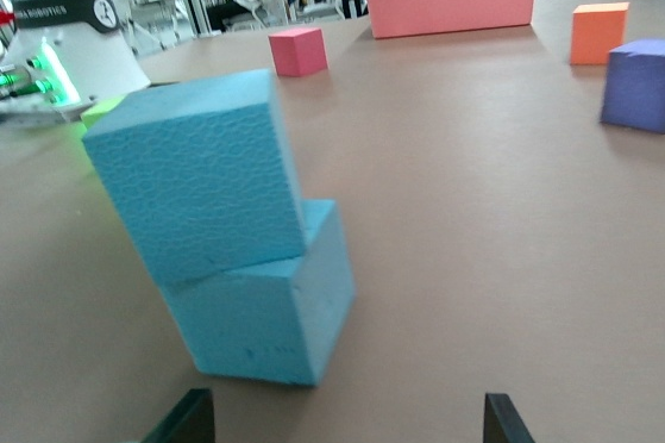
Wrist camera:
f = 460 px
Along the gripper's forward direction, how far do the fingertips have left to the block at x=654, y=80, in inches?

8.6 inches.

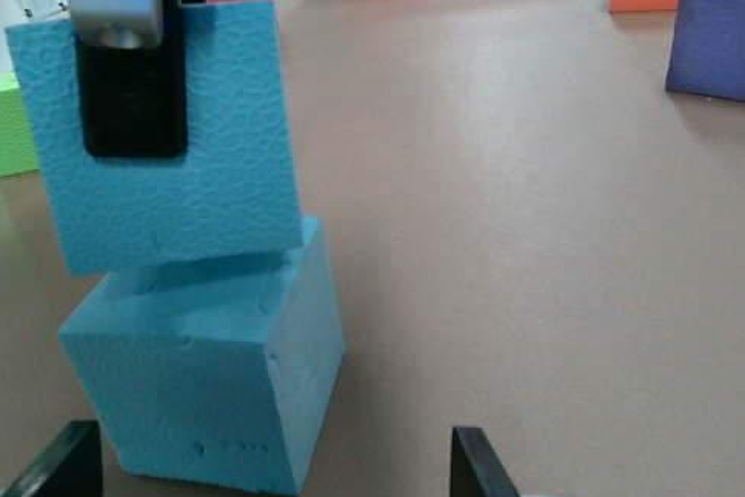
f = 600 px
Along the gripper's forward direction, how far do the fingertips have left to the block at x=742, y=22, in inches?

7.3 inches.

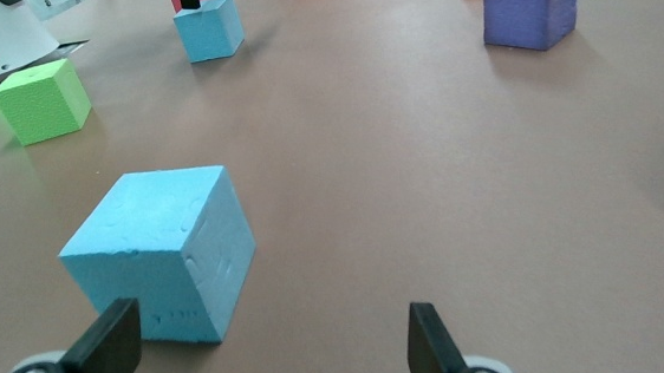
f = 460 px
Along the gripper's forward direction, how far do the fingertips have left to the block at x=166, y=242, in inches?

1.0 inches.

